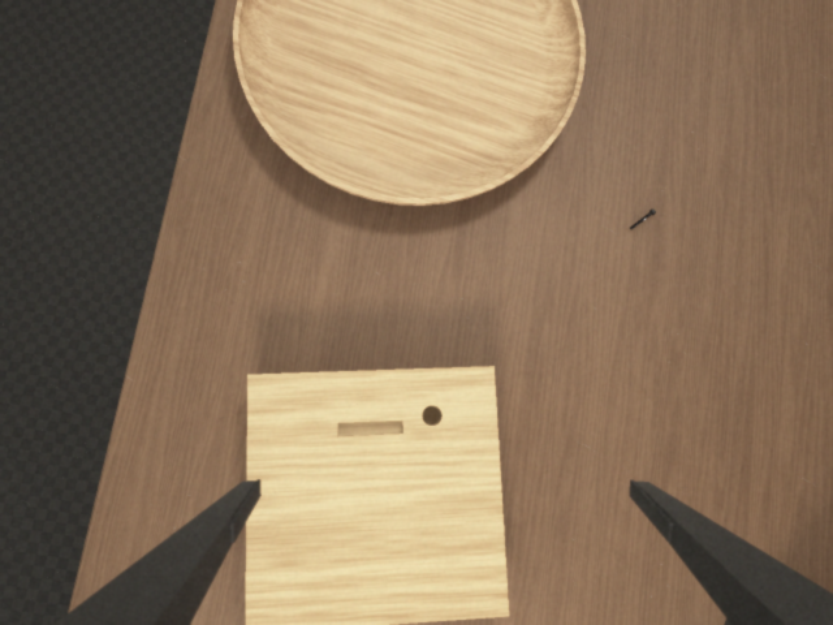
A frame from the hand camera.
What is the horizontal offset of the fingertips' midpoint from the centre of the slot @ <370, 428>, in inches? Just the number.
0.9
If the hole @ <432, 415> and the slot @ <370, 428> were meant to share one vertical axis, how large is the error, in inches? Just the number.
1.7
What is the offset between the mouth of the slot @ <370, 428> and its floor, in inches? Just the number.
0.2
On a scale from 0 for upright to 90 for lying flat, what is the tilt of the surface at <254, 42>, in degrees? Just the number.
55
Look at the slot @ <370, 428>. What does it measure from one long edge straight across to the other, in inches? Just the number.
0.4
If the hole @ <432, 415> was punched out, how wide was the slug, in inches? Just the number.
0.6
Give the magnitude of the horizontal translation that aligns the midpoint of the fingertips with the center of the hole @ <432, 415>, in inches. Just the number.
1.0
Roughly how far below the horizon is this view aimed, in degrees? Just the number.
80
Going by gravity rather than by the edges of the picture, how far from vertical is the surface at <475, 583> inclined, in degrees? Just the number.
90
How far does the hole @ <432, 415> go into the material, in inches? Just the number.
0.7
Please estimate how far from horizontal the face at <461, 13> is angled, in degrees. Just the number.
0
